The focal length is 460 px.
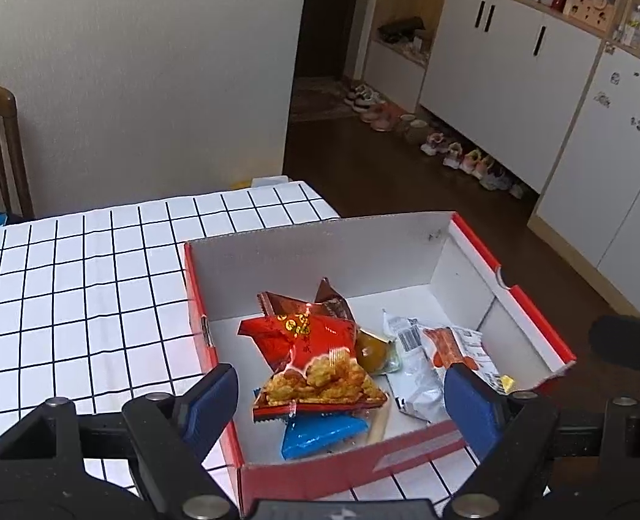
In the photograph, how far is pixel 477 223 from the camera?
6.636ft

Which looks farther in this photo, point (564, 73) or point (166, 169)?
point (564, 73)

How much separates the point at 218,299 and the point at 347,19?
295.3cm

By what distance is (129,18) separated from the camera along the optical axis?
0.956m

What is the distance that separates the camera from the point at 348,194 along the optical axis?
205.2cm

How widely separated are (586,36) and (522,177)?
2.491 feet

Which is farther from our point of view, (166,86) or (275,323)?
(166,86)

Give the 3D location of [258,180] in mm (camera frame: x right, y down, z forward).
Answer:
(-194, -248, 1407)

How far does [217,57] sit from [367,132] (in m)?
1.565

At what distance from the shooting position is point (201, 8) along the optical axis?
102.7 centimetres

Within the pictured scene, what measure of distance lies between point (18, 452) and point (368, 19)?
315.5 cm

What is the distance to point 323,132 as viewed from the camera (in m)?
2.509

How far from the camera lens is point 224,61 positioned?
3.807ft

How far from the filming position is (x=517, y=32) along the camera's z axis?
179.6cm

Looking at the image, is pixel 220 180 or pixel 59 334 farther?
pixel 220 180

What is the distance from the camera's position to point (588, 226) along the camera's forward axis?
1.715 metres

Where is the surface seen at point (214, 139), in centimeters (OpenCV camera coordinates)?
(-31.5, -35.6, 131.0)

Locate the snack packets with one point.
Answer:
(316,363)
